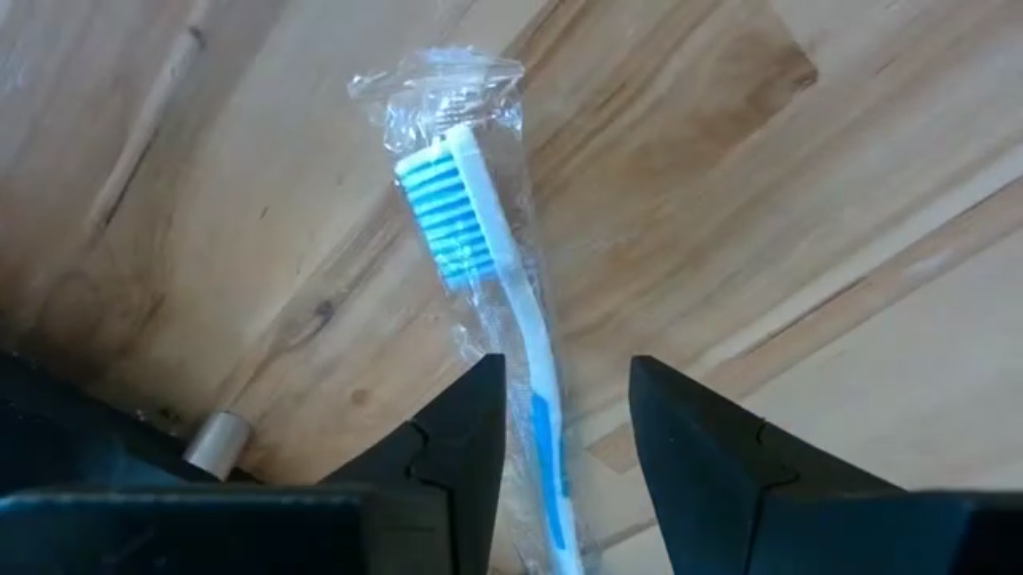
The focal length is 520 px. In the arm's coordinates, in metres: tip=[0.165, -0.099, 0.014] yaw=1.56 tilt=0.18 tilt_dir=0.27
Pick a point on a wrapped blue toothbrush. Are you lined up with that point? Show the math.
Wrapped blue toothbrush: at (478, 273)
Spot straight below the gripper: (556, 348)
Error right in the picture: about -0.017 m
Error up in the picture: about 0.020 m
Picture right, in the arm's axes = (cos(yaw), sin(yaw)) = (cos(1.56), sin(1.56)) = (0.011, 1.000)
Picture up, in the arm's axes = (-sin(yaw), cos(yaw)) = (-1.000, 0.011)
Move = error right * picture right + error up * picture up = -0.017 * (0.011, 1.000) + 0.020 * (-1.000, 0.011) = (-0.020, -0.017) m
Goal = tip + move = (0.165, -0.099) + (-0.020, -0.017) = (0.145, -0.116) m
Distance to move = sqrt((-0.020)^2 + (-0.017)^2) = 0.026 m
Lined up (within 0.02 m)? 0.026 >= 0.02, so no
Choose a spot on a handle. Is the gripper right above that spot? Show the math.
Handle: at (544, 440)
Spot straight below the gripper: (556, 348)
Error right in the picture: about -0.002 m
Error up in the picture: about -0.031 m
Picture right, in the arm's axes = (cos(yaw), sin(yaw)) = (cos(1.56), sin(1.56)) = (0.011, 1.000)
Picture up, in the arm's axes = (-sin(yaw), cos(yaw)) = (-1.000, 0.011)
Move = error right * picture right + error up * picture up = -0.002 * (0.011, 1.000) + (-0.031) * (-1.000, 0.011) = (0.031, -0.002) m
Goal = tip + move = (0.165, -0.099) + (0.031, -0.002) = (0.196, -0.101) m
Distance to move = sqrt(0.031^2 + (-0.002)^2) = 0.031 m
Lined up (within 0.02 m)? 0.031 >= 0.02, so no
